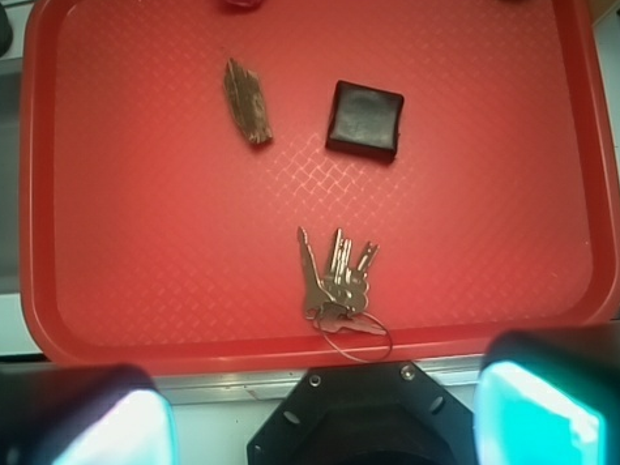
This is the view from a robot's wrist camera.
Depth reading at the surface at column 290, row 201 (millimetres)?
297
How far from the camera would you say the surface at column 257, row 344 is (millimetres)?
284
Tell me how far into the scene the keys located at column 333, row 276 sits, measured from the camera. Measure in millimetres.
285
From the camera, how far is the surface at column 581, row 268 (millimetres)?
289
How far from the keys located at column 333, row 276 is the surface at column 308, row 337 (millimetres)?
44
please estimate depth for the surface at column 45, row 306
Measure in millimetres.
284
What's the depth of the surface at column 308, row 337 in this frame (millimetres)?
286
